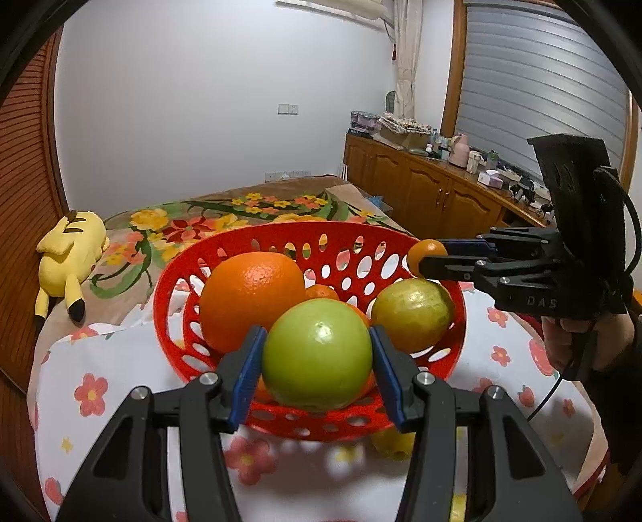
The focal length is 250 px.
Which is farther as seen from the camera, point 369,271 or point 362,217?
point 362,217

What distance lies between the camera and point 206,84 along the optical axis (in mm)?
1275

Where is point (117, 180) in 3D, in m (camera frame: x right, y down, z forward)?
(-1.551, -0.668, 1.333)

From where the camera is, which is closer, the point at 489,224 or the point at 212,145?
the point at 489,224

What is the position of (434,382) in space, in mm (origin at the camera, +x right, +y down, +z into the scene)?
(39, 39, 71)

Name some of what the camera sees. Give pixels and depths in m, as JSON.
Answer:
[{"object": "green fruit", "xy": [317, 355], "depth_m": 0.089}, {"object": "small orange", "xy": [425, 251], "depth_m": 0.178}, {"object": "red basket", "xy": [401, 237], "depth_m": 0.254}]

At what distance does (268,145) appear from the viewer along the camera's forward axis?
1823 millimetres

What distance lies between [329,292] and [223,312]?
12.8 centimetres

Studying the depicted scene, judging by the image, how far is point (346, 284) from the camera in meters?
0.293

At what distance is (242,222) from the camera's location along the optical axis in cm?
100.6

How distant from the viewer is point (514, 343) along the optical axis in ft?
0.871

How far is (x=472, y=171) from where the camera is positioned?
1343 mm

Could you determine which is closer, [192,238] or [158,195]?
[192,238]

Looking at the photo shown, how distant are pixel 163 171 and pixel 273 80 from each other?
3.604ft

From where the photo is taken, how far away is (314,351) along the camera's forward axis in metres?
0.090

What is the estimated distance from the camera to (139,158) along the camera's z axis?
1348 millimetres

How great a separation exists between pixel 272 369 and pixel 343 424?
0.079m

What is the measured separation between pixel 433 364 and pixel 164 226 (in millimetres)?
1109
